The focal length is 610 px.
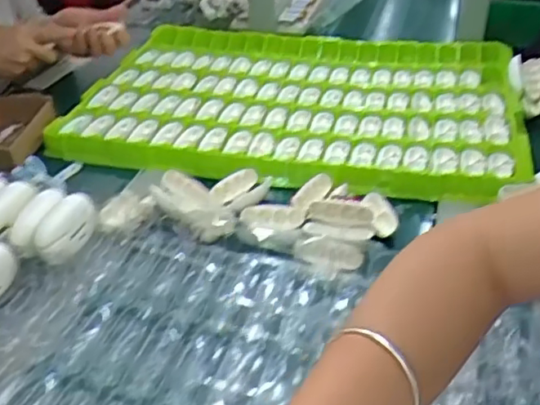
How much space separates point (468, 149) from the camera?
2.371 ft

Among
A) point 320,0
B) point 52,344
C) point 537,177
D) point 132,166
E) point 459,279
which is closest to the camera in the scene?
point 459,279

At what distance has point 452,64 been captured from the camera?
3.149ft

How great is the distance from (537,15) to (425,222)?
602 mm

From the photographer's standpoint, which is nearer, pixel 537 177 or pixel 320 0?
pixel 537 177

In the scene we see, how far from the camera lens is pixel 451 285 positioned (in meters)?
0.321

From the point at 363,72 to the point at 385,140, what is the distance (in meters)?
0.218

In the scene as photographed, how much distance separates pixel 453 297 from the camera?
32.2 centimetres

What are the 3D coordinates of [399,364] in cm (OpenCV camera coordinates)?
(6.3, 7.9, 29.4)

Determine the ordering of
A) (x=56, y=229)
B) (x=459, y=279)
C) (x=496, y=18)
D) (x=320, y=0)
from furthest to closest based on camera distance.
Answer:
1. (x=320, y=0)
2. (x=496, y=18)
3. (x=56, y=229)
4. (x=459, y=279)

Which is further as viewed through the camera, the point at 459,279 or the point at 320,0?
the point at 320,0

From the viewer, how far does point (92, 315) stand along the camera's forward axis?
1.680ft

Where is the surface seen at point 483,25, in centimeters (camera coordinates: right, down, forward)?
(35.8, -29.7, 100.9)

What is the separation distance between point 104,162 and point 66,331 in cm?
30.3

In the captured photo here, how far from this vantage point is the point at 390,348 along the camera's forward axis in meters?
0.299

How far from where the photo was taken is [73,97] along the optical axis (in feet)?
3.799

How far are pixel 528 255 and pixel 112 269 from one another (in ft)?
1.198

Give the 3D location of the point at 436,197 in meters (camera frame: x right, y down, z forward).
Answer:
(0.187, -0.006, 0.677)

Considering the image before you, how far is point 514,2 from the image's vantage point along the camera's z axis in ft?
3.365

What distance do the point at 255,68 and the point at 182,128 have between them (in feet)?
0.706

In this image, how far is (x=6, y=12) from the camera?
93.3cm

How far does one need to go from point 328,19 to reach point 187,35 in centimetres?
26.9

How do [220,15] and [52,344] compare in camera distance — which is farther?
[220,15]
